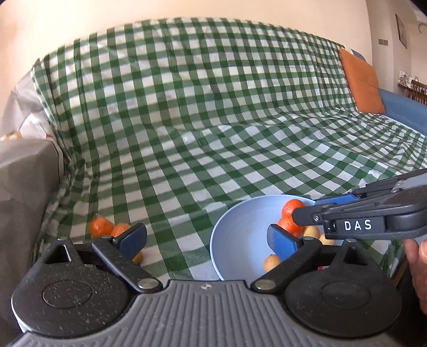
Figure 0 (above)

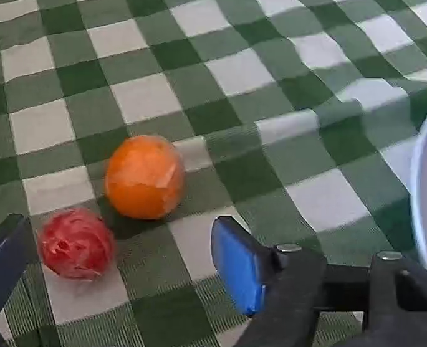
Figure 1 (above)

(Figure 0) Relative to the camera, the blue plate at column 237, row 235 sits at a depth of 27.4 cm.
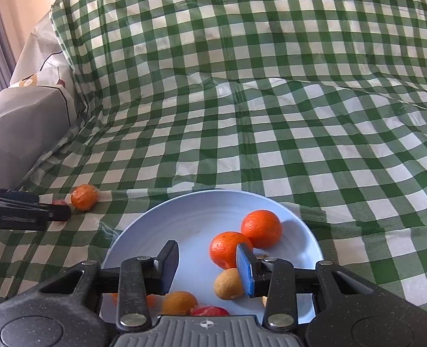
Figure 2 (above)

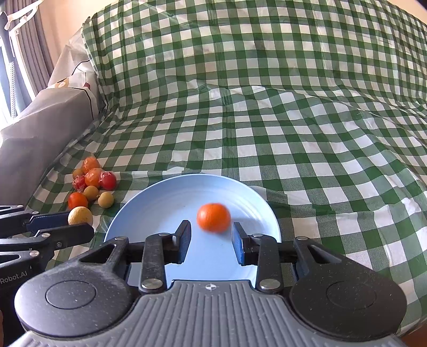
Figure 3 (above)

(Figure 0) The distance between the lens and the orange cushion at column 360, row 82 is 84.6 cm.
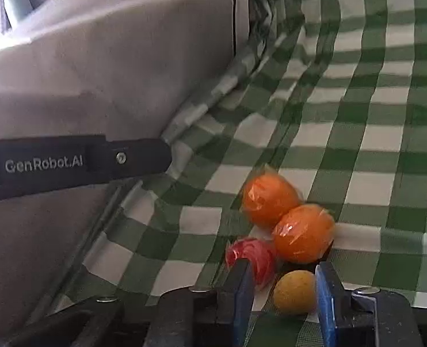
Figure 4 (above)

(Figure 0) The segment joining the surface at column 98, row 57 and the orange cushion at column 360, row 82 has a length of 135.7 cm.
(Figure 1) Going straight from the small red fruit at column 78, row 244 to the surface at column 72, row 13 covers 19.3 cm.
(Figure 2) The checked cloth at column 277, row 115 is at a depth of 45.3 cm.
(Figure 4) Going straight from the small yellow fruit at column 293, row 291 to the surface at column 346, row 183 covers 11.4 cm.
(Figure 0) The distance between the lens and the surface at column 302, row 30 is 73.6 cm.
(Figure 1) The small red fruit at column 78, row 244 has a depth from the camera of 18.4 cm.
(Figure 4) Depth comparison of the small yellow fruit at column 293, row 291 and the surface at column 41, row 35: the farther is the surface at column 41, row 35.
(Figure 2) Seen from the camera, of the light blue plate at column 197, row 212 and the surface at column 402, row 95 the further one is the surface at column 402, row 95.
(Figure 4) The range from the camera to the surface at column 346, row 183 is 31.8 cm.
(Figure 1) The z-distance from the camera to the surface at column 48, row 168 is 23.2 cm.
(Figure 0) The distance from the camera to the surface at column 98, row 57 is 47.0 cm.
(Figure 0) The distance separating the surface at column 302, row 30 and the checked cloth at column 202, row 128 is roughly 81.0 cm.
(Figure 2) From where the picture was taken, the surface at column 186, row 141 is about 42.6 cm away.
